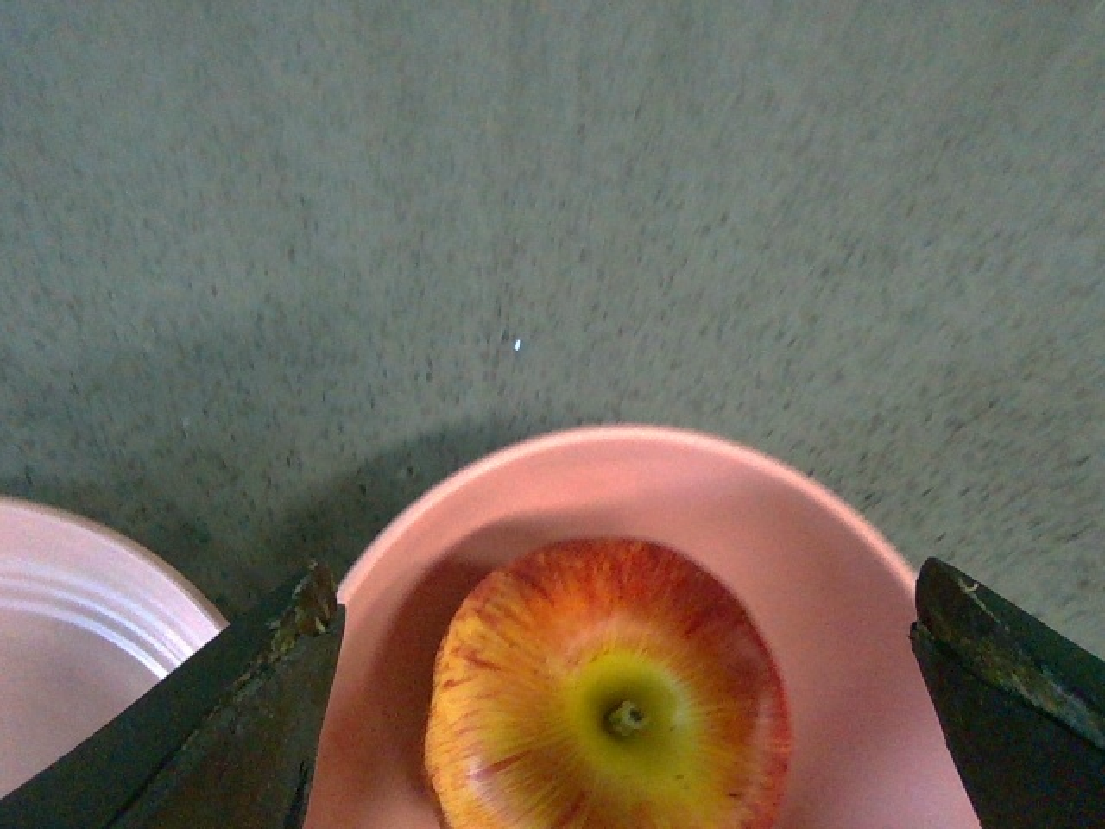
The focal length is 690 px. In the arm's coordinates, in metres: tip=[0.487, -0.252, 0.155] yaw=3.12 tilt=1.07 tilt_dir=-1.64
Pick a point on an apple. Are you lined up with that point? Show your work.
Apple: at (608, 686)
Going straight down, the gripper lands at: (582, 620)
Error right in the picture ≈ 0.005 m
Error up in the picture ≈ -0.011 m
Picture right, in the arm's axes = (cos(yaw), sin(yaw)) = (cos(3.12), sin(3.12)) = (-1.000, 0.022)
Picture up, in the arm's axes = (-sin(yaw), cos(yaw)) = (-0.022, -1.000)
Move = error right × picture right + error up × picture up = 0.005 × (-1.000, 0.022) + (-0.011) × (-0.022, -1.000) = (-0.005, 0.011) m
Target = tip + move = (0.487, -0.252) + (-0.005, 0.011) = (0.482, -0.241) m
Length of the move = √((-0.005)² + 0.011²) = 0.012 m
Lined up (within 0.02 m)? 0.012 < 0.02, so yes
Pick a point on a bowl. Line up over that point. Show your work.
Bowl: at (467, 522)
Going straight down, the gripper lands at: (582, 620)
Error right in the picture ≈ -0.022 m
Error up in the picture ≈ 0.022 m
Picture right, in the arm's axes = (cos(yaw), sin(yaw)) = (cos(3.12), sin(3.12)) = (-1.000, 0.022)
Picture up, in the arm's axes = (-sin(yaw), cos(yaw)) = (-0.022, -1.000)
Move = error right × picture right + error up × picture up = -0.022 × (-1.000, 0.022) + 0.022 × (-0.022, -1.000) = (0.022, -0.022) m
Target = tip + move = (0.487, -0.252) + (0.022, -0.022) = (0.509, -0.274) m
Length of the move = √(0.022² + (-0.022)²) = 0.031 m
Already lined up (within 0.02 m)? 0.031 ≥ 0.02, so no
